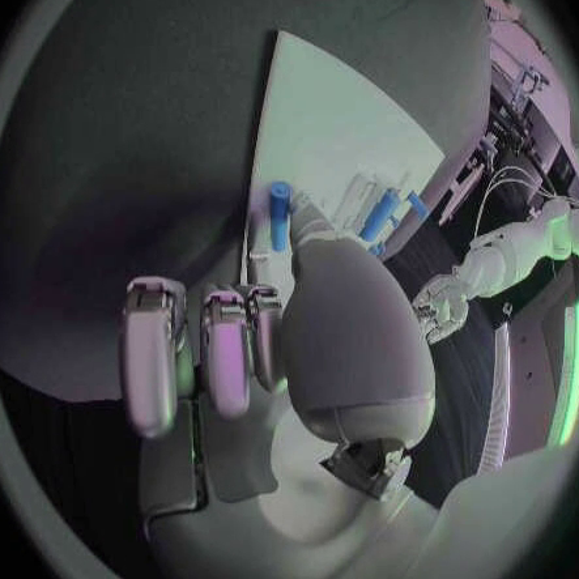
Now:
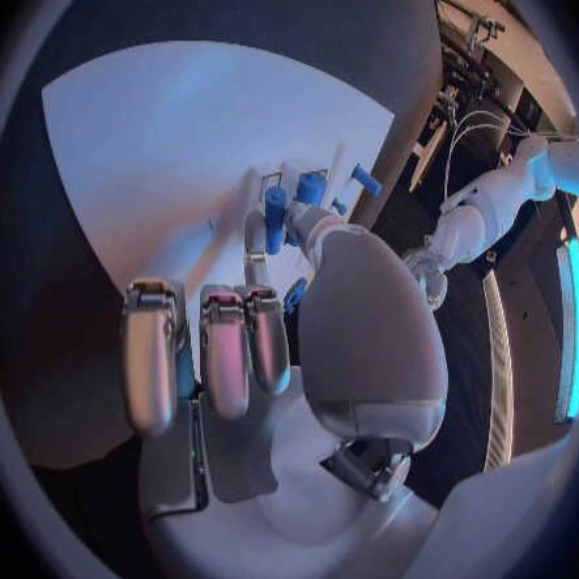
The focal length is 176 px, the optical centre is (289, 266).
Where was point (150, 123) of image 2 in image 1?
[327, 115]
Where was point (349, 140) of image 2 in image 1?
[412, 170]
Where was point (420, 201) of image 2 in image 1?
[447, 236]
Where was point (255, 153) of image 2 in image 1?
[364, 163]
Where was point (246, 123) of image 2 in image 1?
[367, 141]
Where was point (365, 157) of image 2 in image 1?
[417, 185]
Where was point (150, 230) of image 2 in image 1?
[291, 190]
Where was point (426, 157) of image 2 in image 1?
[460, 194]
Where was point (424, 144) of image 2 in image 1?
[460, 181]
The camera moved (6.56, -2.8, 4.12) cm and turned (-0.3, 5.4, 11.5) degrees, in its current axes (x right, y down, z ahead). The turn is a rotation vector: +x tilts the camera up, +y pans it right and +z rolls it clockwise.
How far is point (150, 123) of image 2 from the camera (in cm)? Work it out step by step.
In image 1: (327, 115)
Lens distortion: too large to triangulate
Depth ≈ 5.8 cm
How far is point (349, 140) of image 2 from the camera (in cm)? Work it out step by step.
In image 1: (412, 170)
Lens distortion: too large to triangulate
Depth ≈ 18.8 cm
